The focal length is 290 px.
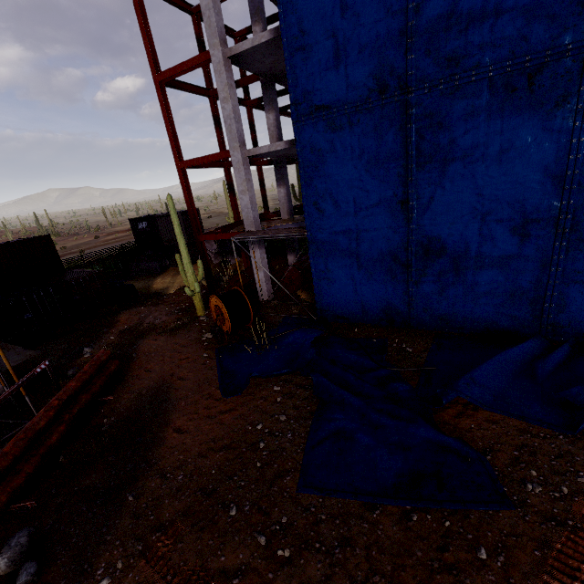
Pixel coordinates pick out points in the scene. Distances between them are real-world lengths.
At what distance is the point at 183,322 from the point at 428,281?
11.6 metres

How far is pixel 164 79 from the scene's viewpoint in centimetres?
1472

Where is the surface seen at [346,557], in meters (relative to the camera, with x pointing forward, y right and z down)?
(4.95, 0.92, 4.50)

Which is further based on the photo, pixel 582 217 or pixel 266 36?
pixel 266 36

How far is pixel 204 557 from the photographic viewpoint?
17.3 feet

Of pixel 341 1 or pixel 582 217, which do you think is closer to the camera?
pixel 582 217

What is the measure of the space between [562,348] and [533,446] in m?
4.07

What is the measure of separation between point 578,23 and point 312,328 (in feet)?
36.1

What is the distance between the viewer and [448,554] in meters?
4.79

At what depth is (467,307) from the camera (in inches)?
405

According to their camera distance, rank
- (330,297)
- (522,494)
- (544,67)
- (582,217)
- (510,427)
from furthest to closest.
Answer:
(330,297)
(582,217)
(544,67)
(510,427)
(522,494)

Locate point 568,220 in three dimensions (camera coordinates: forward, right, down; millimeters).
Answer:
(8234, 7784, -2020)

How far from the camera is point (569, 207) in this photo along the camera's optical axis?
8117 millimetres

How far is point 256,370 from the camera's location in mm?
10273

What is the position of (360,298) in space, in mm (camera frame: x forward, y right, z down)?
(11984, 2828, 281)

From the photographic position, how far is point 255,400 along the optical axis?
8.97 m

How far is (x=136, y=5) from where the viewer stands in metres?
13.5

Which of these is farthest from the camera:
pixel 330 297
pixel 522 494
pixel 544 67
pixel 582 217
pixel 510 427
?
pixel 330 297

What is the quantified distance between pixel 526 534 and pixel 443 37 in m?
11.4

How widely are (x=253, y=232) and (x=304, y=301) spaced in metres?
4.52

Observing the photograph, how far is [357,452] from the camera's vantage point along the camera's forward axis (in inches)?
266

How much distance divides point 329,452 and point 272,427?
5.68ft
